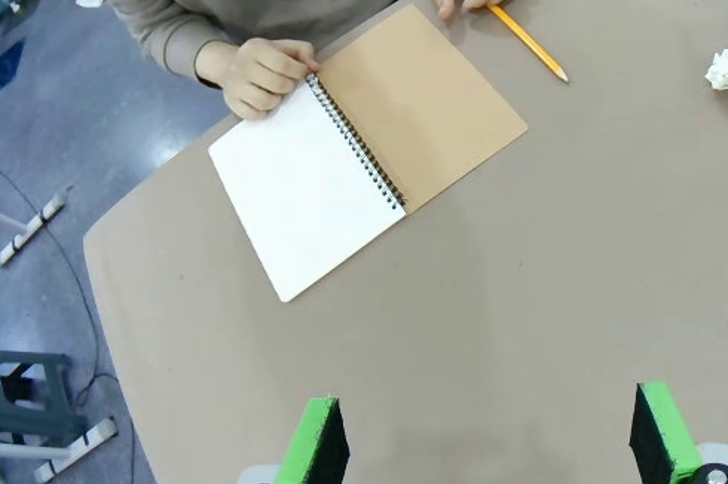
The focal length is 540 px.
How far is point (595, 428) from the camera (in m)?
0.388
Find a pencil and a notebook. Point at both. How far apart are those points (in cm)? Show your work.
Pencil: pixel (504, 17), depth ≈ 51.1 cm
Notebook: pixel (395, 118), depth ≈ 51.2 cm
Gap in the image plane ≈ 15.1 cm
Depth gap = 51.2 − 51.1 = 0.1 cm
Distance = √(gap in the image plane² + depth gap²) = √(15.1² + 0.1²) = 15.1 cm
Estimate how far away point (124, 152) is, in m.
1.773
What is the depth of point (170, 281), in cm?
51.6
